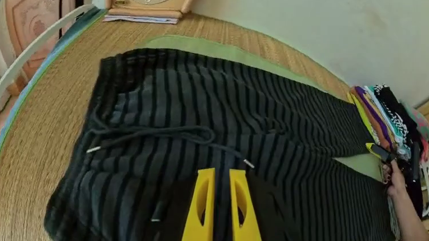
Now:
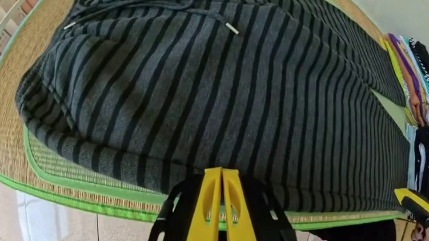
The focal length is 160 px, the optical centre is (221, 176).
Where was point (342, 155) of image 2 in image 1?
[331, 235]
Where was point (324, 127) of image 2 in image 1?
[316, 221]
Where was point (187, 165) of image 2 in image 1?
out of view
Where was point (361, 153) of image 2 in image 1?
[346, 225]
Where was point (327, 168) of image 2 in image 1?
out of view
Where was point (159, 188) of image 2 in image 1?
out of view
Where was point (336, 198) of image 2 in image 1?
out of view
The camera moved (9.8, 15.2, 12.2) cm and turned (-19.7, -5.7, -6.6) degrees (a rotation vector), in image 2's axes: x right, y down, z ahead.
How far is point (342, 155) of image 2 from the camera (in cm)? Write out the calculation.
In image 1: (331, 235)
Lens distortion: too large to triangulate
Estimated depth ≈ 36.2 cm
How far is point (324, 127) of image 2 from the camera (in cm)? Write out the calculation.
In image 1: (316, 221)
Lens distortion: too large to triangulate
Estimated depth ≈ 34.8 cm
